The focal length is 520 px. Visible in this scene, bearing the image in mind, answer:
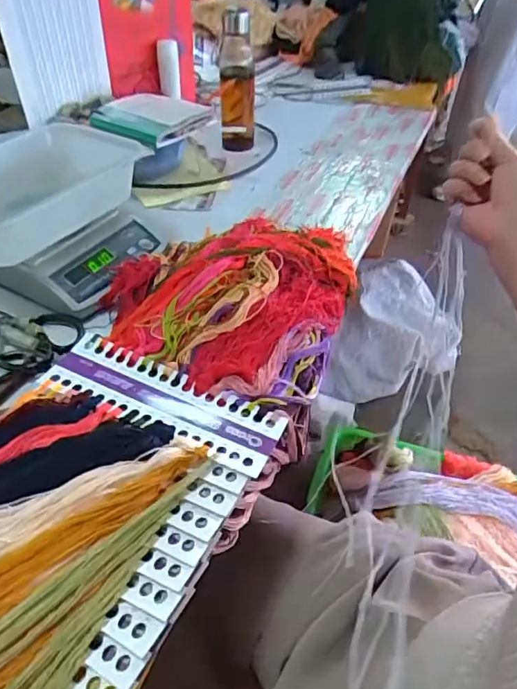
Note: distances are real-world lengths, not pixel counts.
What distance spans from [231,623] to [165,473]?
46.3cm

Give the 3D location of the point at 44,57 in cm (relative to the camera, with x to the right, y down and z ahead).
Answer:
(-37.7, -50.4, 91.8)

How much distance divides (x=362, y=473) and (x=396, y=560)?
53.6 centimetres

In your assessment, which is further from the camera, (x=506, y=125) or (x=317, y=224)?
(x=506, y=125)

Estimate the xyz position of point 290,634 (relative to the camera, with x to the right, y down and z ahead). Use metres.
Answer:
(0.033, 0.309, 0.540)

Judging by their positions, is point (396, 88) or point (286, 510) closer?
point (286, 510)

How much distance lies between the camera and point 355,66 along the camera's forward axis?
1.428m

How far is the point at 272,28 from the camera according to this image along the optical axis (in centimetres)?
140.6

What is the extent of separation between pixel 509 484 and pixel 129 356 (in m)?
0.875

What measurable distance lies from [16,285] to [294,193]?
47.5 cm

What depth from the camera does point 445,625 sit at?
38.5 centimetres

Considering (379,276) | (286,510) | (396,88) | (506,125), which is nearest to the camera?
(286,510)

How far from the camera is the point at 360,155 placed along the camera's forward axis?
102.7 cm

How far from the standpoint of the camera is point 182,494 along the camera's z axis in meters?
0.437

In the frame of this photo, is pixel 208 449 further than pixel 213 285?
No

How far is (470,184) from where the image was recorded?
1.688 feet

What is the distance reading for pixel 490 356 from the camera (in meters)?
1.551

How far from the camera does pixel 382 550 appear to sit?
52.0cm

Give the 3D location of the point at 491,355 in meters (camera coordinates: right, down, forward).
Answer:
(0.674, 0.034, 1.549)

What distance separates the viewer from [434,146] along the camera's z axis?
7.880 feet

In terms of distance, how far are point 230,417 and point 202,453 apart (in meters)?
0.061

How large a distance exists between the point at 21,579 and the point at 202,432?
19.3 centimetres

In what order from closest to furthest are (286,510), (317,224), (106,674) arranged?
(106,674) → (286,510) → (317,224)
